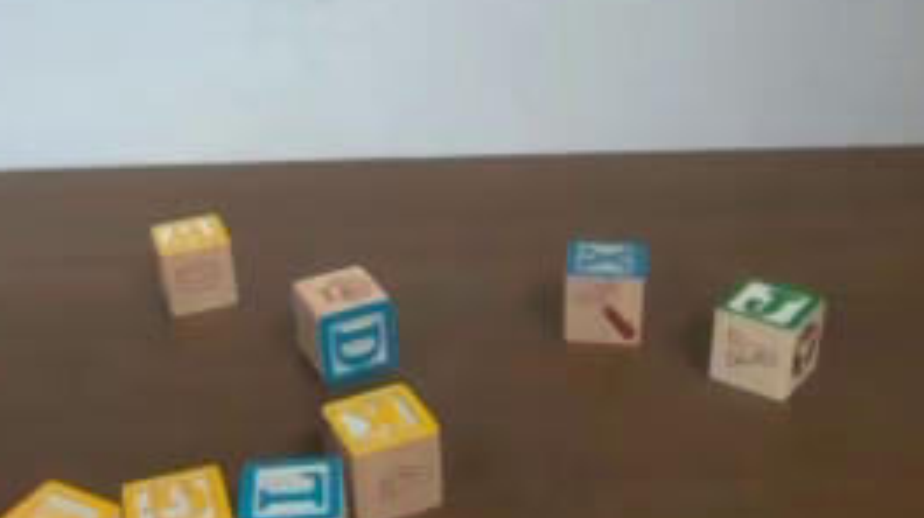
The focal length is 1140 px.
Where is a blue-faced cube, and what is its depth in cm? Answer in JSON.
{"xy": [341, 302], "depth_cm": 43.8}
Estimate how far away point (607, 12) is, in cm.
59.2
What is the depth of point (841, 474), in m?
0.380
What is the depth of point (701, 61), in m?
0.602
